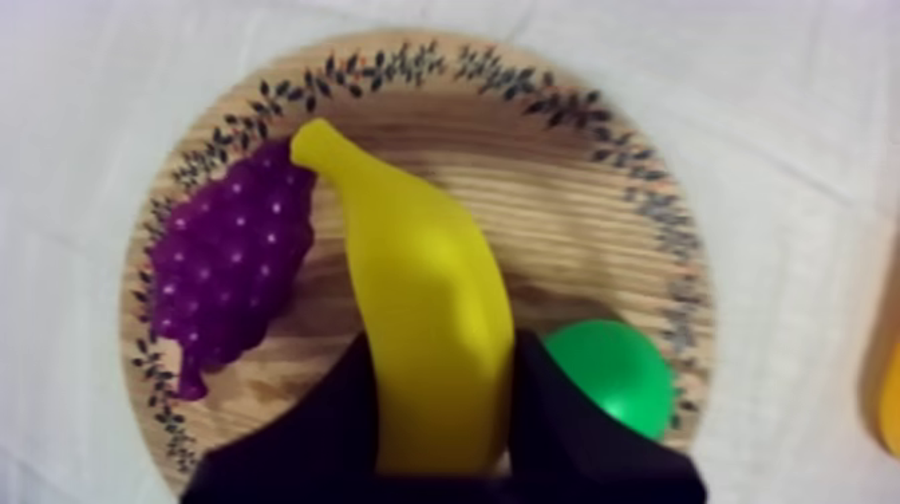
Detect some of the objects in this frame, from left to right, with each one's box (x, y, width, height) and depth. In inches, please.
1. round wooden plate: [121, 31, 593, 462], 9.3 in
2. purple toy grapes: [150, 141, 165, 260], 7.7 in
3. green ball: [545, 320, 130, 120], 7.2 in

